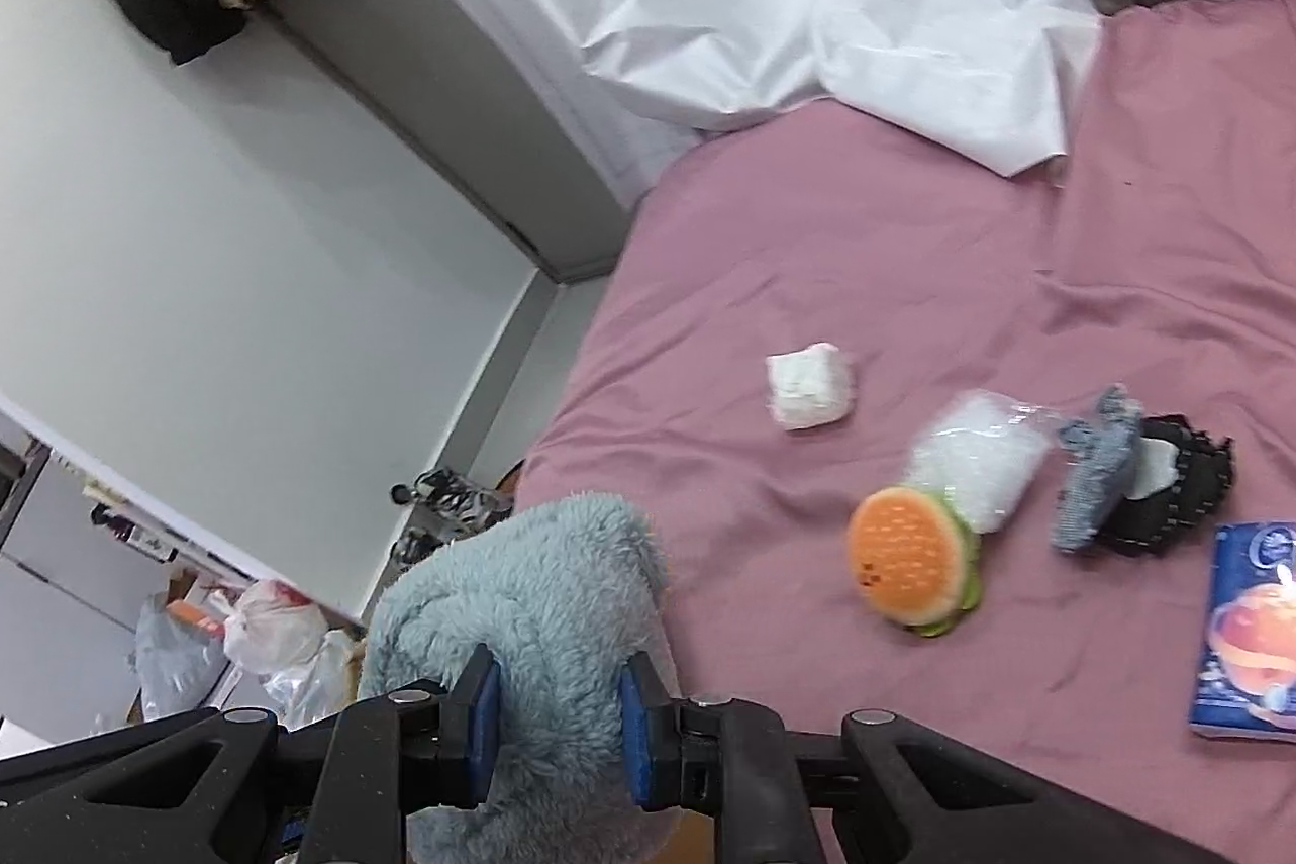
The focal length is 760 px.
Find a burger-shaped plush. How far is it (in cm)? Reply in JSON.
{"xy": [912, 561], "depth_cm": 27.1}
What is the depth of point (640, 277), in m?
0.585
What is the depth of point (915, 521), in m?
0.275
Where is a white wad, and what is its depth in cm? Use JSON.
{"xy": [811, 386], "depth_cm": 37.2}
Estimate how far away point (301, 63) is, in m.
1.329
